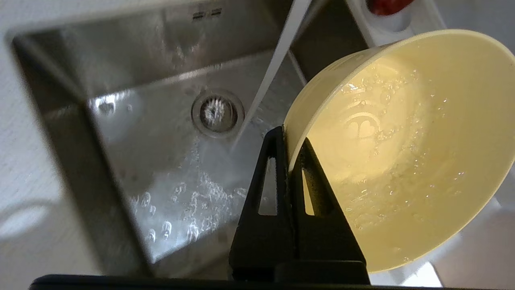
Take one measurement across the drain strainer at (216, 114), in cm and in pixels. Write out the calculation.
Physical size ≈ 11.1 cm
Opposite edges: (206, 134), (228, 91)
Apparent size = sqrt((228 - 206)^2 + (134 - 91)^2) = 48 px
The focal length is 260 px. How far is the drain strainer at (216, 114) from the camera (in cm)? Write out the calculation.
Depth = focal length * physical size / apparent size = 260 * 11.1 / 48 = 60.1 cm
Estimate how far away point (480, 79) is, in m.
0.132
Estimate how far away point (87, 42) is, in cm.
36.6
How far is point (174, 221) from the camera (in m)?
0.513
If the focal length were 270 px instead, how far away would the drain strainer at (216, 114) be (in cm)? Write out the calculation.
Depth = focal length * physical size / apparent size = 270 * 11.1 / 48 = 62.4 cm
